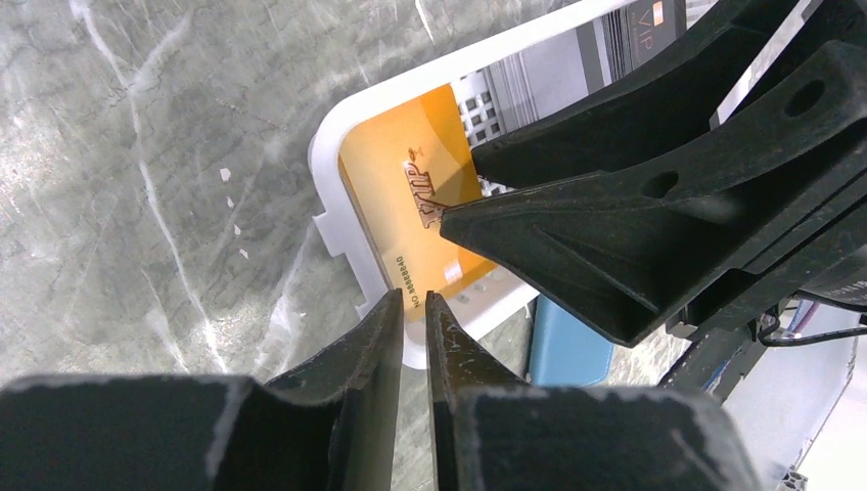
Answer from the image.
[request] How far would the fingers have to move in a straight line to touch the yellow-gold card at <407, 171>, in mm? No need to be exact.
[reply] 54
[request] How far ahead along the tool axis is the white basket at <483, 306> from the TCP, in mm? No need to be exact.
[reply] 20
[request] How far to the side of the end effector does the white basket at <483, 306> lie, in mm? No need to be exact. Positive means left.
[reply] -28
